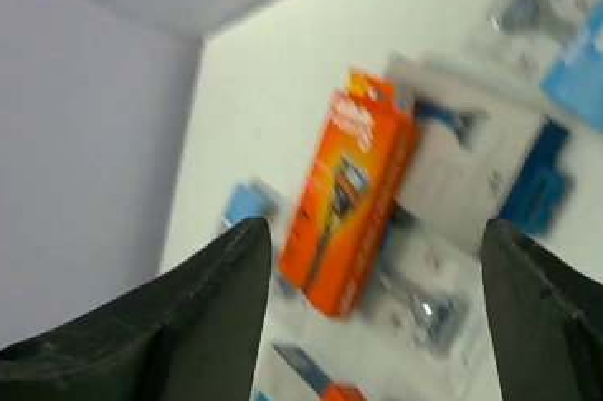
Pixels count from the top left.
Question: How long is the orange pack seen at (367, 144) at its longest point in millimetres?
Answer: 200 millimetres

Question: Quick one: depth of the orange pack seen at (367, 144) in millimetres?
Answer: 544 millimetres

